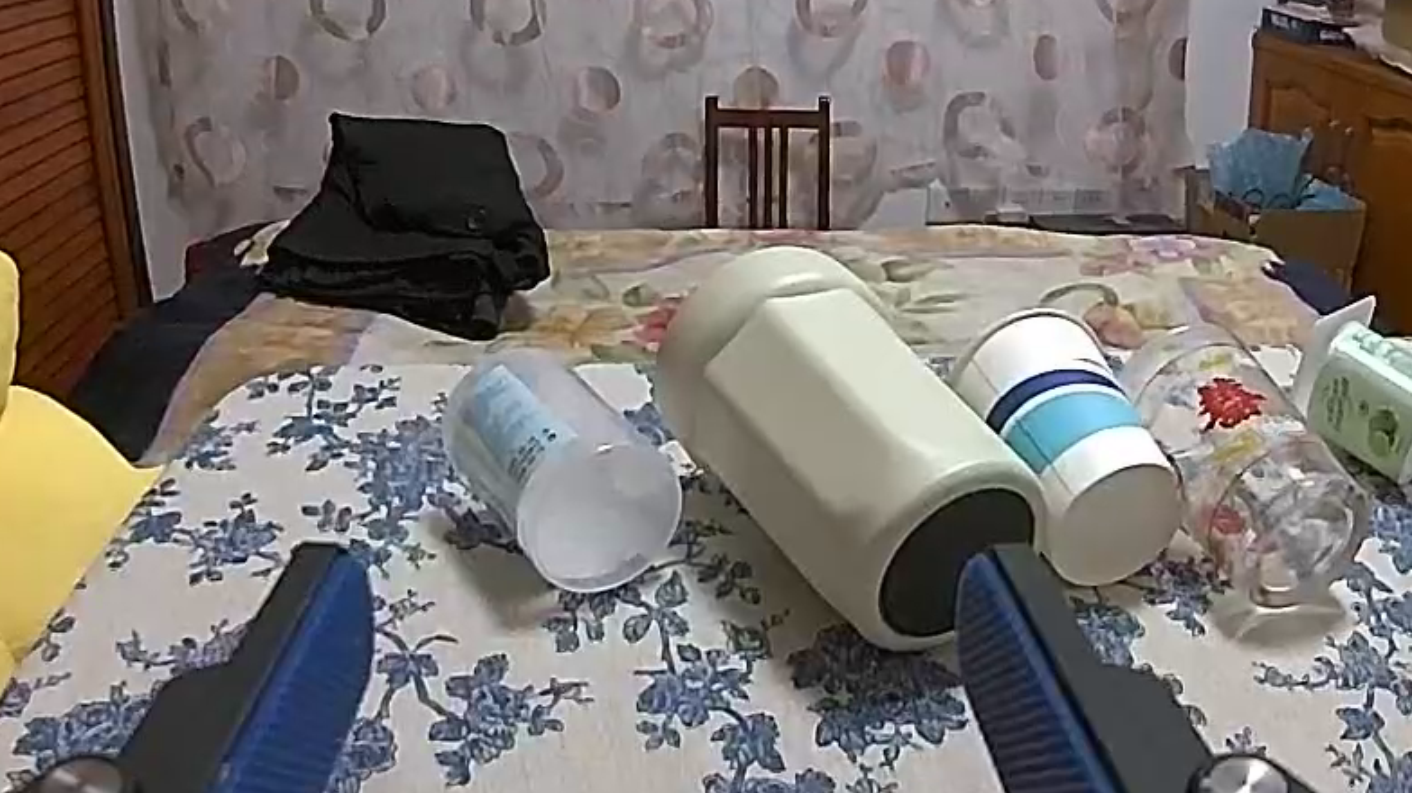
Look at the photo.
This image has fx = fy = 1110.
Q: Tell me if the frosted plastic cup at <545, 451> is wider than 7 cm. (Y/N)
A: N
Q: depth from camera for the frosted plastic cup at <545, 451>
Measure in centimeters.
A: Close to 33.6 cm.
